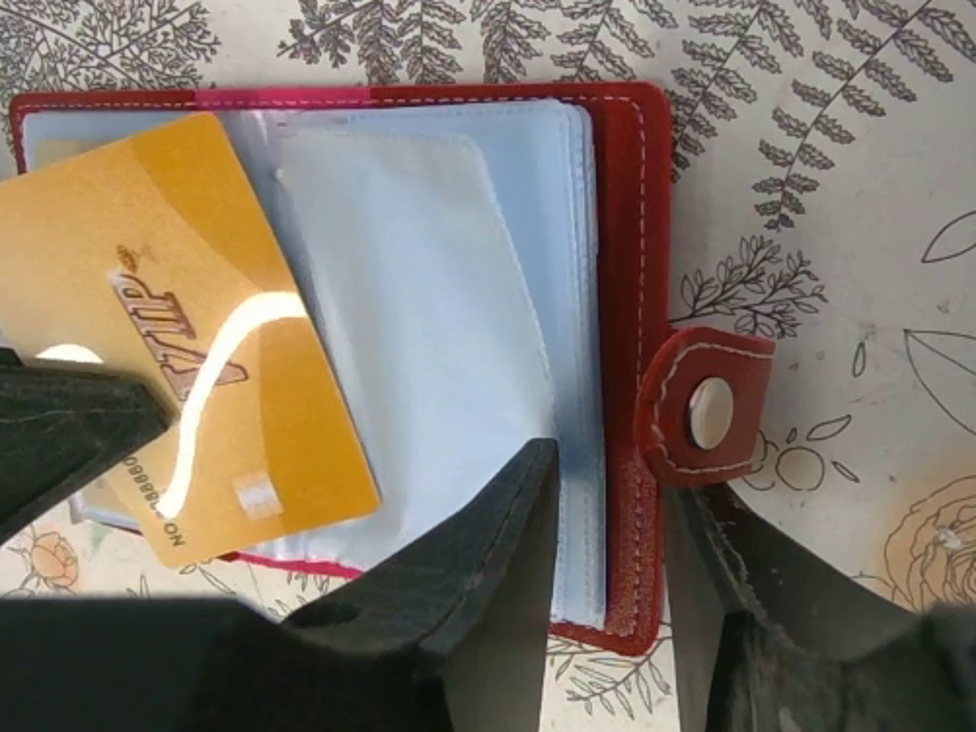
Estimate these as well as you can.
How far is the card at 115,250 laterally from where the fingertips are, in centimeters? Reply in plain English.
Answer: Taken left-right from the claw, the card at 115,250 is located 9.4 centimeters left.
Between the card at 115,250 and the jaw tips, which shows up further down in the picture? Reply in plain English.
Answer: In the picture, the jaw tips appear further down.
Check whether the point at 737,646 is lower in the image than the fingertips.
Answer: Yes.
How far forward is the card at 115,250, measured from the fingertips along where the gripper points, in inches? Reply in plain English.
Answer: The remaining forward travel before the fingers are even with the card at 115,250 is 1.4 inches.
